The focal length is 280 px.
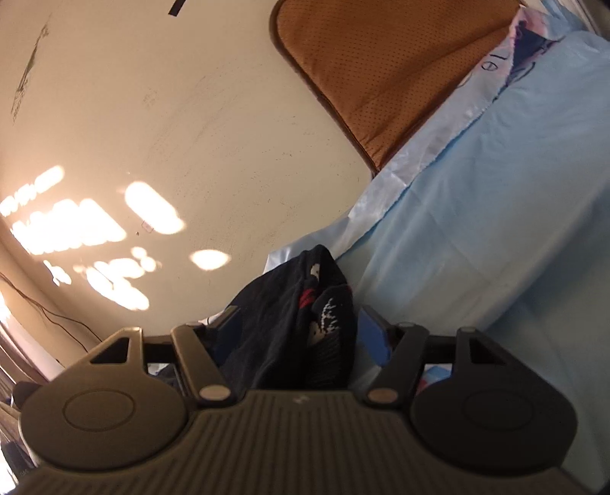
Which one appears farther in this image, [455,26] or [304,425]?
[455,26]

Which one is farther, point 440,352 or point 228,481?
point 440,352

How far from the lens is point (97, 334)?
0.666 m

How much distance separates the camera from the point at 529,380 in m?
0.050

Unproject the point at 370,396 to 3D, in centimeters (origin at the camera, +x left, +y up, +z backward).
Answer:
(-1.5, -3.2, -5.5)

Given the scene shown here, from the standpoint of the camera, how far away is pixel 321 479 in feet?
0.116

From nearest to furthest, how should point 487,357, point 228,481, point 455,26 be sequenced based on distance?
point 228,481 < point 487,357 < point 455,26

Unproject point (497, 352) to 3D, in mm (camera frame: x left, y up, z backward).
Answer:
(-57, -31, -66)

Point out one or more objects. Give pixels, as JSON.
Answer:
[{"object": "brown perforated cushion", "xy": [388, 72]}]

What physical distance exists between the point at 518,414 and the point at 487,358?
27 mm

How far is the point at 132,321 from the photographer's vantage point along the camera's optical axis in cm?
62.1

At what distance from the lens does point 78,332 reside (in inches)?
24.53

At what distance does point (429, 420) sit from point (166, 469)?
0.049 metres

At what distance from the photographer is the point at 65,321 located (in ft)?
1.990

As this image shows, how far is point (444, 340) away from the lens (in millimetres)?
84

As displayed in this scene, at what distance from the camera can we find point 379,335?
101 mm
